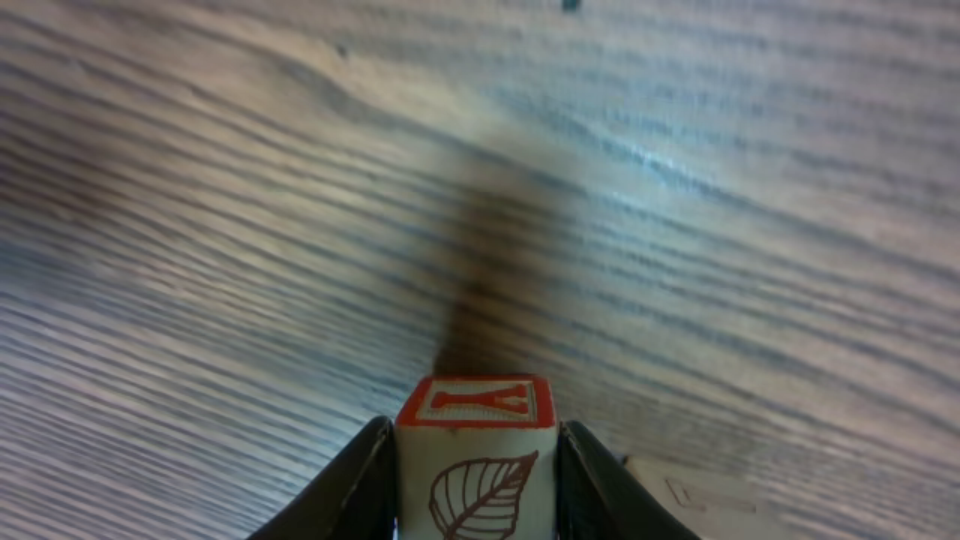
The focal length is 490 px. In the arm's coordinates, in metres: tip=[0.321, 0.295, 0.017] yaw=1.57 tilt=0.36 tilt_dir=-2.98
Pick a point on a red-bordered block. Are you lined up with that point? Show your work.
Red-bordered block: at (495, 399)
Where the gripper would land: (474, 446)
Gap right in the picture ~ 0.004 m
Gap up in the picture ~ 0.008 m
Picture right, in the arm's axes = (cos(yaw), sin(yaw)) = (cos(1.57), sin(1.57)) = (0.001, 1.000)
Picture up, in the arm's axes = (-sin(yaw), cos(yaw)) = (-1.000, 0.001)
Move = gap right * picture right + gap up * picture up = 0.004 * (0.001, 1.000) + 0.008 * (-1.000, 0.001) = (-0.008, 0.004) m
Target = tip + move = (0.321, 0.295) + (-0.008, 0.004) = (0.313, 0.299) m
Distance to move = sqrt((-0.008)**2 + 0.004**2) = 0.009 m
Lined up (within 0.02 m)? 0.009 < 0.02, so yes
